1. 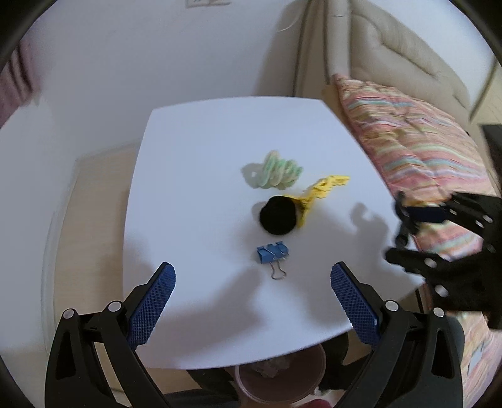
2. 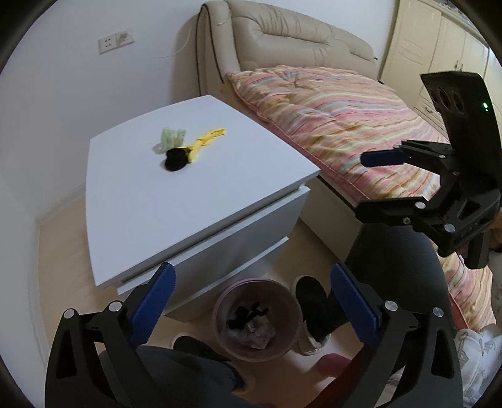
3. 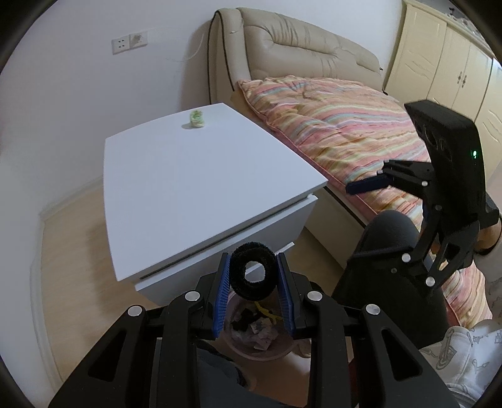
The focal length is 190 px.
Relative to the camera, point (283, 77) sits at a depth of 69.3 cm.
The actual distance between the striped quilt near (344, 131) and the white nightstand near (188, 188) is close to 55.1 cm.
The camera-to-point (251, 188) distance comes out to 28.1 cm.
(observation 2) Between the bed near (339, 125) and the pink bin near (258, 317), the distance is 64.2 cm.
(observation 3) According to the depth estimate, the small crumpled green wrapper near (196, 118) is 36.9 cm from the camera.
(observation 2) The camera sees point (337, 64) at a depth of 84.9 cm.
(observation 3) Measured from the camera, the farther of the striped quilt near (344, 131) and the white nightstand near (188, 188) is the striped quilt.
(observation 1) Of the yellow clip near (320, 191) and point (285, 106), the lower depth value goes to the yellow clip near (320, 191).
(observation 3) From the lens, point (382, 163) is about 49.6 cm away.
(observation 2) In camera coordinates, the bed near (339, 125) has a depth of 51.0 cm.
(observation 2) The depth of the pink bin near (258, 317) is 53.0 cm.
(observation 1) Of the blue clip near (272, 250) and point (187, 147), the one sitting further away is point (187, 147).
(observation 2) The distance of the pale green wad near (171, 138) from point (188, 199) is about 12.1 cm.
